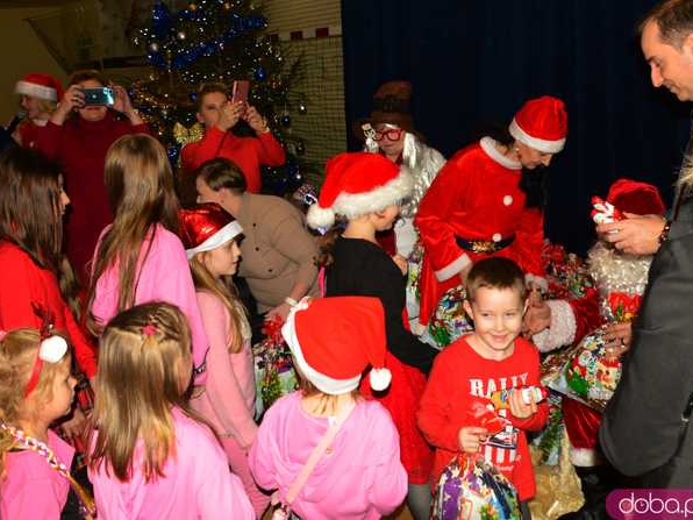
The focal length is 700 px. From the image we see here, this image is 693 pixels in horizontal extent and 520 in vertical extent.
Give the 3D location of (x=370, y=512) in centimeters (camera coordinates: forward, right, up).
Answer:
(233, 8, -84)

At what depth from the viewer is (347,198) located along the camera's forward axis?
2893 mm

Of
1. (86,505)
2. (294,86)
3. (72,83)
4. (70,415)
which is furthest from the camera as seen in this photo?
(294,86)

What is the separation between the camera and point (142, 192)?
269 centimetres

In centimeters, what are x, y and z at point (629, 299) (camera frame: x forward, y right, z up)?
(288, 116, -16)

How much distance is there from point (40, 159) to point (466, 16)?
11.0 feet

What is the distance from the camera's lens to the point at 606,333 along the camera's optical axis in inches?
113

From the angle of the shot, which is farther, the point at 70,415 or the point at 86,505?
the point at 70,415

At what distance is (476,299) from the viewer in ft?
8.68

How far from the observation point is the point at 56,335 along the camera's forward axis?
2.28m

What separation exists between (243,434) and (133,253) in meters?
0.82

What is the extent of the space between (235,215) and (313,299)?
5.53 feet

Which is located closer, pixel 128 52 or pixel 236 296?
pixel 236 296

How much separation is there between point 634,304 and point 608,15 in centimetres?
212

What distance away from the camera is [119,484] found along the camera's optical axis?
1995 mm

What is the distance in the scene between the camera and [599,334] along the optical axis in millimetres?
2914

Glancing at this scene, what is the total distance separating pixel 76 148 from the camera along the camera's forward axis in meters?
4.18

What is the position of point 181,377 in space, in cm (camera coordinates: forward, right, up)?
(209, -49, -35)

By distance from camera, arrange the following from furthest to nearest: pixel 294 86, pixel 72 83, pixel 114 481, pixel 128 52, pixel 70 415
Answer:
pixel 128 52 > pixel 294 86 > pixel 72 83 > pixel 70 415 > pixel 114 481

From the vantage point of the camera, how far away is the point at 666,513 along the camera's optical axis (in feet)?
5.51

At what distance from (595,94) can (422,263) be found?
157 cm

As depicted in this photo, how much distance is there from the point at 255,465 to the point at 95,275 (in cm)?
97
